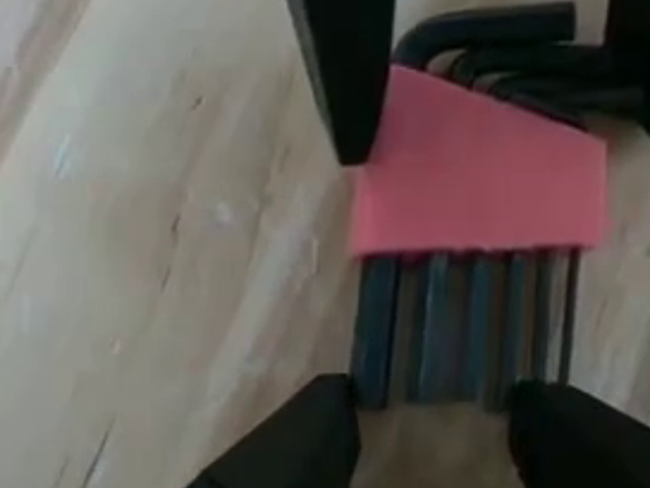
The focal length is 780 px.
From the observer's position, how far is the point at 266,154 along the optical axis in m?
0.11

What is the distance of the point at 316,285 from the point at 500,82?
37 mm

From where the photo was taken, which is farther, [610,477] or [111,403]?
[111,403]

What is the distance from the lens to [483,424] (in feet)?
0.32

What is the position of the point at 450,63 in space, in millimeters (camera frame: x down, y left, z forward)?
(-25, -18, 109)

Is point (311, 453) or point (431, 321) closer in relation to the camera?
point (311, 453)

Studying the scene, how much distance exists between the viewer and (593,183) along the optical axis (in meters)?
0.10

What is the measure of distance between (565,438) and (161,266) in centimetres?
5.6

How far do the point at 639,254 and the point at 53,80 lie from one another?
8.5 centimetres

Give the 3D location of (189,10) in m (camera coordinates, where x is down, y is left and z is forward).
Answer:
(-0.033, 0.019, 0.114)

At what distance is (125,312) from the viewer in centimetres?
10.3

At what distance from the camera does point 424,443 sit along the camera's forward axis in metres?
0.10

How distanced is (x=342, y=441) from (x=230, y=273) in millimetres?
28

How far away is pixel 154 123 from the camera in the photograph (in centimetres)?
11.0

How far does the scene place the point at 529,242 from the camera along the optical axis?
0.323ft

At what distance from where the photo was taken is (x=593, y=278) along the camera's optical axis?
0.333ft

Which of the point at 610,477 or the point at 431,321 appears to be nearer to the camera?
the point at 610,477

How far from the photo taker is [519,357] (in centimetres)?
9.8

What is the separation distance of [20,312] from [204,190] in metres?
0.03

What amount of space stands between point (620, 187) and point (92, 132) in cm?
7.3

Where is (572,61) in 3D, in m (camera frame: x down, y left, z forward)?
(-0.025, -0.034, 0.104)
